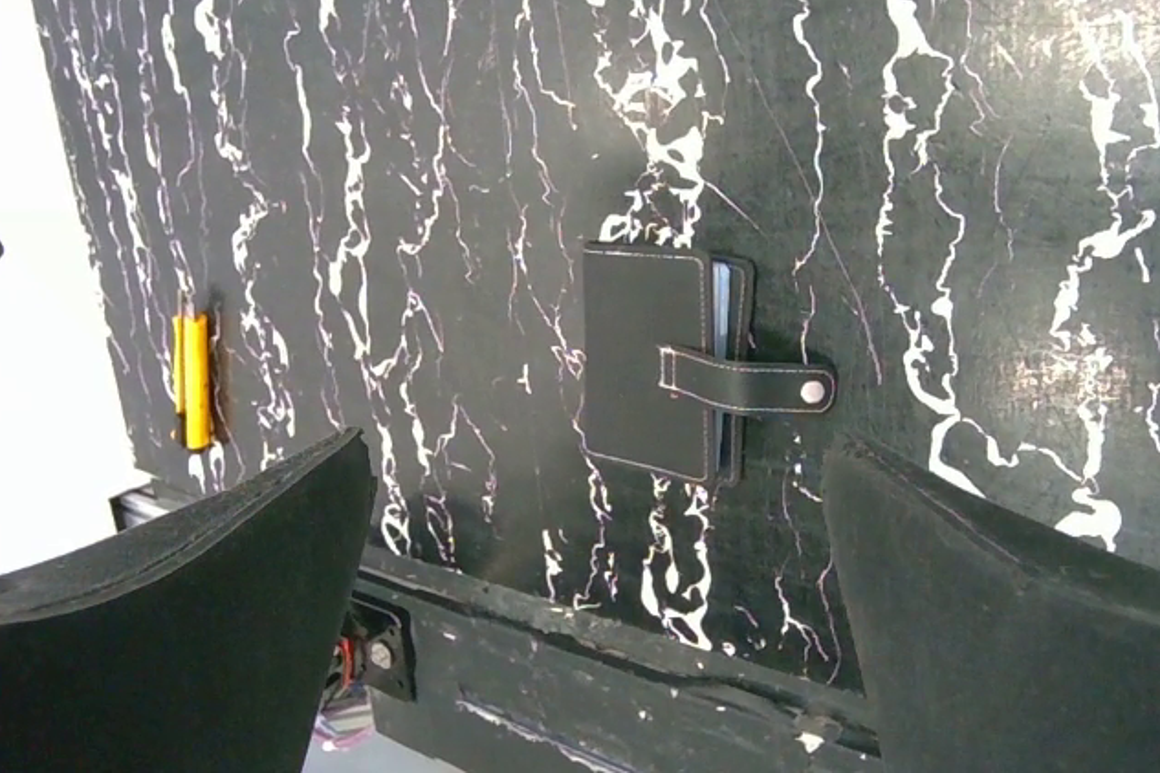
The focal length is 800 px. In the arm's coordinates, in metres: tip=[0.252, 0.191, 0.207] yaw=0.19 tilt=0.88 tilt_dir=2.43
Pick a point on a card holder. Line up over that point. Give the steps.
Card holder: pixel (675, 383)
Spot straight below the gripper: (902, 297)
Error right in the image ~ -0.088 m
Error up in the image ~ -0.044 m
Image right, in the arm's axes = (cos(yaw), sin(yaw)) = (cos(0.19), sin(0.19)) = (0.982, 0.189)
Image up, in the arm's axes = (-sin(yaw), cos(yaw)) = (-0.189, 0.982)
Move = error right * image right + error up * image up = -0.088 * (0.982, 0.189) + (-0.044) * (-0.189, 0.982) = (-0.078, -0.060) m
New position = tip + move = (0.252, 0.191) + (-0.078, -0.060) = (0.174, 0.131) m
Distance to move = sqrt((-0.078)**2 + (-0.060)**2) = 0.098 m
Lined up already (within 0.02 m)? 0.098 >= 0.02, so no
